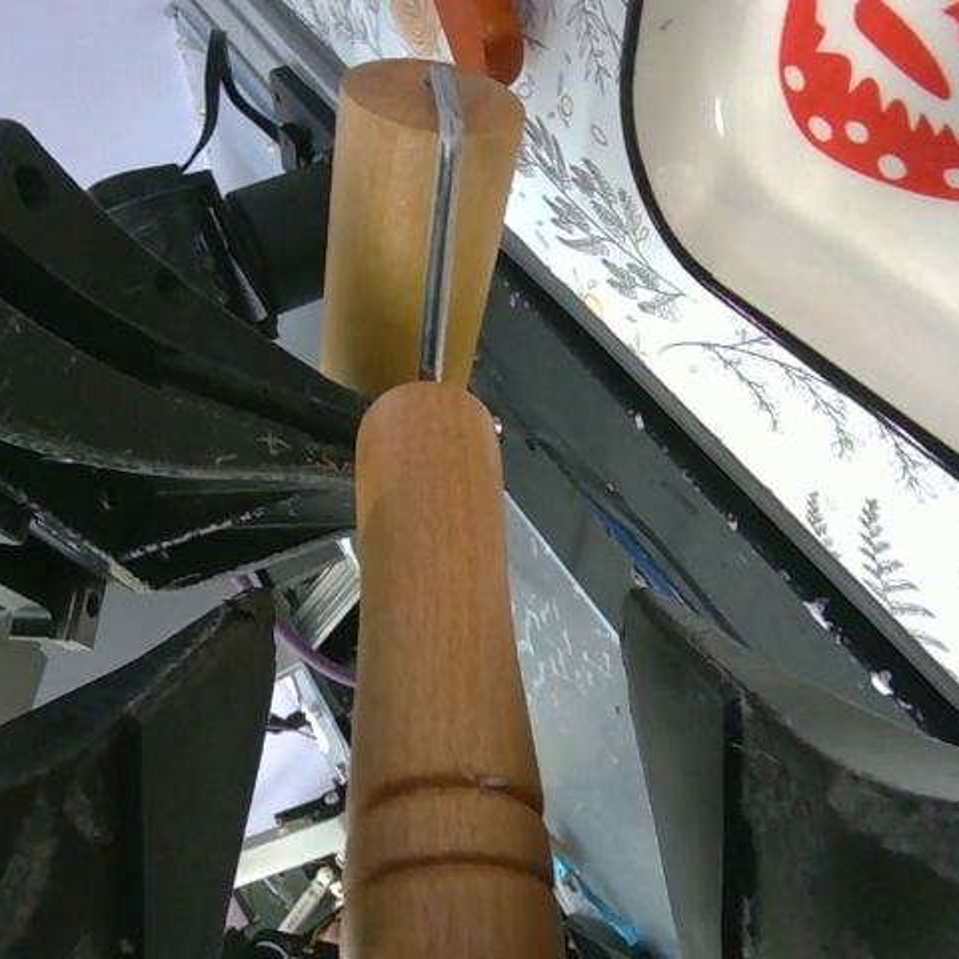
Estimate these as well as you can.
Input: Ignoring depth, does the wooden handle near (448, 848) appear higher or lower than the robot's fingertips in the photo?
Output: lower
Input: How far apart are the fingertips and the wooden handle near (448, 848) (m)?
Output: 0.049 metres
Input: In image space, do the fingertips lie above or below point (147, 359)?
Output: below
